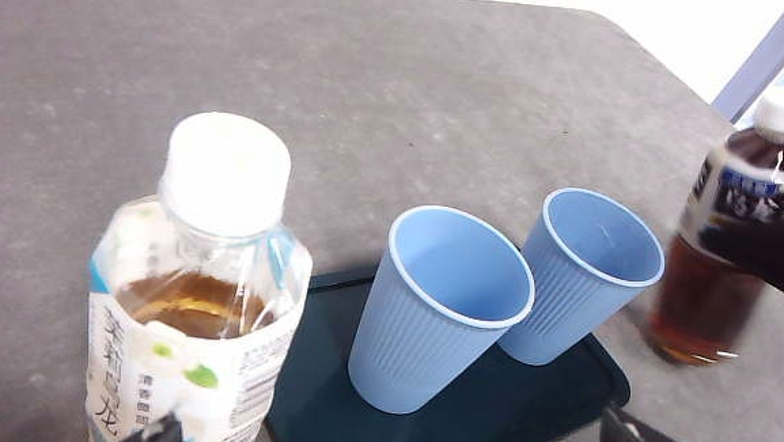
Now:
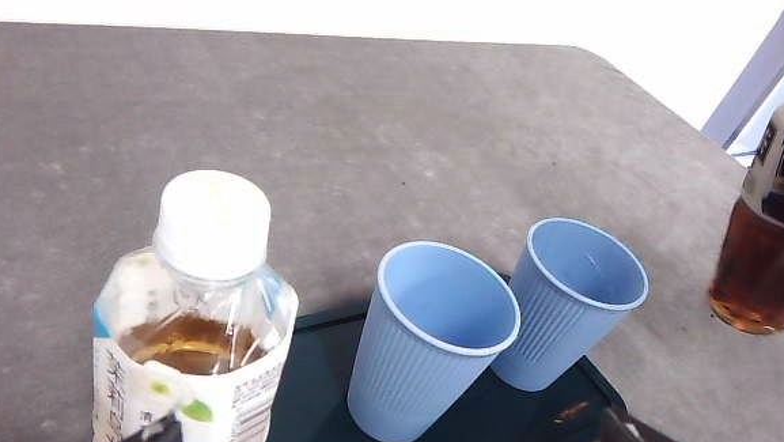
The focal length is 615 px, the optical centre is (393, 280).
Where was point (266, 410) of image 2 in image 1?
[273, 377]
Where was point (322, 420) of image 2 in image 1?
[322, 386]
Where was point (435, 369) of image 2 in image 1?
[445, 340]
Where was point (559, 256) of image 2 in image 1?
[572, 228]
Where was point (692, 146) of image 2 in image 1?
[703, 121]
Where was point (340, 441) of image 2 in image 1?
[340, 408]
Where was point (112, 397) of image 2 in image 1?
[108, 358]
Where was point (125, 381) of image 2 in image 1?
[124, 341]
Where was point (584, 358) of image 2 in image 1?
[591, 335]
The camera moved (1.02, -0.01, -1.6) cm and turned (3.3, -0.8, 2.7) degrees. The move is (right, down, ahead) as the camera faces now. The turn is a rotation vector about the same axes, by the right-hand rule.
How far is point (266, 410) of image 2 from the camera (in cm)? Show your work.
Same point in image 1: (273, 377)
Lens distortion: small
Without the rotation = (273, 377) rotated by (-3.3, 0.8, -2.7) degrees = (286, 419)
Parallax in x = 286 - 266 = 20 px
Pixels from centre = 286 - 393 = -107 px
Depth = (focal length · move right - pixels from centre · move ahead) / parallax = (615 · 1.02 - (-107) · (-1.6)) / 20 = (627.3 - 171.2) / 20 = 456.1 / 20 = 22.8 cm
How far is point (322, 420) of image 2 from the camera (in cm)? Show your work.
Same point in image 1: (322, 386)
Lens distortion: small
Without the rotation = (322, 386) rotated by (-3.3, 0.8, -2.7) degrees = (336, 426)
Parallax in x = 336 - 322 = 14 px
Pixels from centre = 336 - 393 = -57 px
Depth = (focal length · move right - pixels from centre · move ahead) / parallax = (615 · 1.02 - (-57) · (-1.6)) / 14 = (627.3 - 91.2) / 14 = 536.1 / 14 = 38.3 cm
